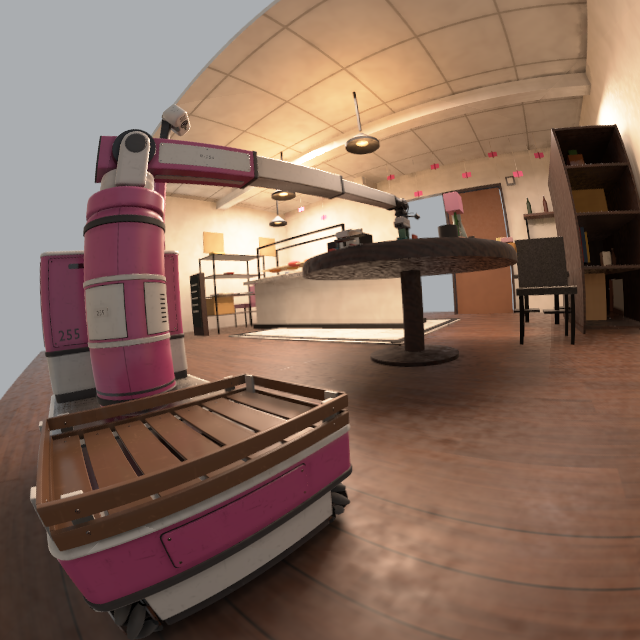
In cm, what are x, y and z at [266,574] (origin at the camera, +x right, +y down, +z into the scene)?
(-9.7, 46.4, 38.9)

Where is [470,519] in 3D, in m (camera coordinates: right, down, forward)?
(0.322, 0.427, 0.470)

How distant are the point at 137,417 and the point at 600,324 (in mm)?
3660

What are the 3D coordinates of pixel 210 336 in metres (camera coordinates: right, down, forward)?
(-1.968, 0.296, 5.036)

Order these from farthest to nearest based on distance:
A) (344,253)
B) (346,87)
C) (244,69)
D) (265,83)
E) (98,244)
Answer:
(346,87) → (265,83) → (244,69) → (344,253) → (98,244)

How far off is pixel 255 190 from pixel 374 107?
11.256 feet

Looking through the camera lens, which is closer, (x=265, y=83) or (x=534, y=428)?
(x=534, y=428)

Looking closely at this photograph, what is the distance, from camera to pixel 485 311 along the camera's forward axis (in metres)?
5.409

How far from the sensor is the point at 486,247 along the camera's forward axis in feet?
4.465

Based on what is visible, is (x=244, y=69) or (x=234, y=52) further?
(x=244, y=69)

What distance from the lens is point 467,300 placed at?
5647 mm

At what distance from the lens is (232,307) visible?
5.745m

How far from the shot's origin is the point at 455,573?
33.8 centimetres

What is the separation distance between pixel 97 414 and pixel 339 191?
1103 mm

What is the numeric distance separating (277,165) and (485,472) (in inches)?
44.91

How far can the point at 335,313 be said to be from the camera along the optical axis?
4.629 m

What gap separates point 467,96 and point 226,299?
5.482 m

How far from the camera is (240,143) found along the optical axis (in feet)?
14.292

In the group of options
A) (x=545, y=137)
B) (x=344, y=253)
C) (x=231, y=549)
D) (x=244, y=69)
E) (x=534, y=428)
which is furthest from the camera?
(x=545, y=137)

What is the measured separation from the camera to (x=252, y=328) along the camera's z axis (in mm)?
6183

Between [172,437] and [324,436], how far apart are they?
10.51 inches

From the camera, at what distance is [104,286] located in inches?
20.65

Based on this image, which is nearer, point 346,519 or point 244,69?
point 346,519
